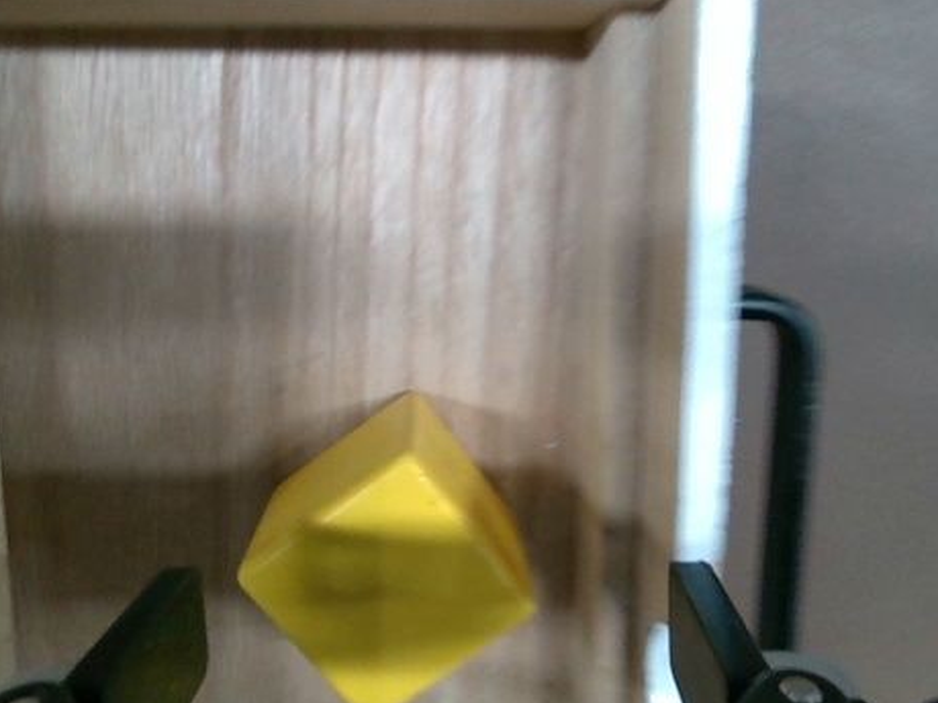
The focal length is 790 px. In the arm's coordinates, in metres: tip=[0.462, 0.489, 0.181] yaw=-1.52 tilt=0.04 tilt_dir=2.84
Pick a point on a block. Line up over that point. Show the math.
Block: pixel (387, 567)
Spot straight below the gripper: (440, 553)
Offset right in the image ≈ -0.011 m
Offset up in the image ≈ -0.003 m
Image right, in the arm's axes = (cos(yaw), sin(yaw)) = (cos(-1.52), sin(-1.52)) = (0.051, -0.999)
Image up, in the arm's axes = (-sin(yaw), cos(yaw)) = (0.999, 0.051)
Move = offset right × image right + offset up × image up = -0.011 × (0.051, -0.999) + (-0.003) × (0.999, 0.051) = (-0.004, 0.011) m
Goal = tip + move = (0.462, 0.489) + (-0.004, 0.011) = (0.458, 0.500) m
Distance to move = √((-0.004)² + 0.011²) = 0.012 m
Lined up to begin with (within 0.02 m)? 0.012 < 0.02, so yes
